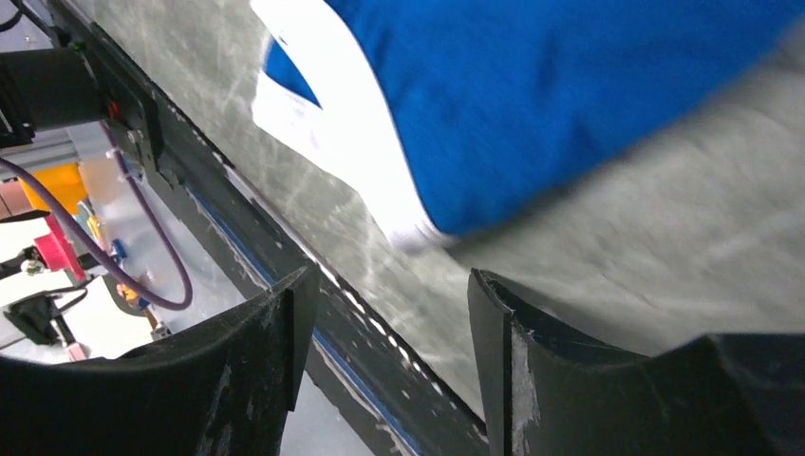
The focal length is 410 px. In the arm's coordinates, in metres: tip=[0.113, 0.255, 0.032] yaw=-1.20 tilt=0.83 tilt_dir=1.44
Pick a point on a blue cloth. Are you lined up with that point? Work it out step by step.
Blue cloth: at (529, 85)
Spot straight below the gripper: (434, 253)
Offset right in the image ≈ 0.041 m
Offset up in the image ≈ 0.072 m
Image right, in the arm's axes = (cos(yaw), sin(yaw)) = (cos(-1.20), sin(-1.20)) = (0.362, -0.932)
Image up, in the arm's axes = (-sin(yaw), cos(yaw)) = (0.932, 0.362)
Move = offset right · image right + offset up · image up = 0.041 · (0.362, -0.932) + 0.072 · (0.932, 0.362) = (0.082, -0.012) m
Target = tip + move = (0.113, 0.255) + (0.082, -0.012) = (0.195, 0.243) m
Length of the move = √(0.082² + (-0.012)²) = 0.083 m
Lined up (within 0.02 m)? 0.083 ≥ 0.02, so no
